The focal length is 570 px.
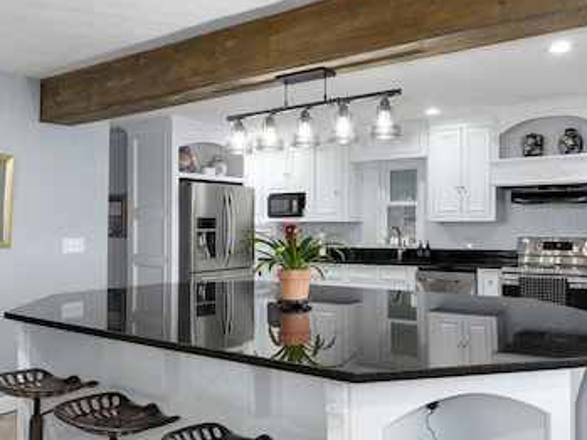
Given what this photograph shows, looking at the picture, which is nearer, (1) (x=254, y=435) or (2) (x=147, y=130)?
(1) (x=254, y=435)

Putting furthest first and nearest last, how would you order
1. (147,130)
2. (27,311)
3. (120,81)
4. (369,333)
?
(147,130) > (120,81) > (27,311) > (369,333)

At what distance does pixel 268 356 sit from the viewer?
1.75 meters

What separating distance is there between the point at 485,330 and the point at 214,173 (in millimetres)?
4650

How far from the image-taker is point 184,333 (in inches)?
84.0

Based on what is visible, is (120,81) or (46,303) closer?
(46,303)

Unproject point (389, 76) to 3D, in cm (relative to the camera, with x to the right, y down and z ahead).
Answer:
(70, -104, 402)

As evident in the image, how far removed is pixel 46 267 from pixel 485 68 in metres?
3.52

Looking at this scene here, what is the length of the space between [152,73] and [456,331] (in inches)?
98.9

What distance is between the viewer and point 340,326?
7.33 feet

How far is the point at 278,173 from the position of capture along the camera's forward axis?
678 cm

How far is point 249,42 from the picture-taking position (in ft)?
9.94

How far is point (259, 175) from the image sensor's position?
22.8 feet

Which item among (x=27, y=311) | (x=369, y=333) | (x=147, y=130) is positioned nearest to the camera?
(x=369, y=333)

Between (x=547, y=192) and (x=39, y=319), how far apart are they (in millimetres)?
4091

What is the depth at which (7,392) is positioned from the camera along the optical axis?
2473 mm

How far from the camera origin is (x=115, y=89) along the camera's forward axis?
12.6 ft

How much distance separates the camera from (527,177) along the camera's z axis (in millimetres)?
4854

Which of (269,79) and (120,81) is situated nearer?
(269,79)

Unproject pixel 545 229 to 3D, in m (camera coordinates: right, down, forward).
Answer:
(2.36, 0.09, 5.05)

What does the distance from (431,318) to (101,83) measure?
2.80 meters

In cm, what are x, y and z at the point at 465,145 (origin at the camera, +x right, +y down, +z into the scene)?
(165, -72, 526)

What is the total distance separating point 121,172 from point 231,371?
4.53 m
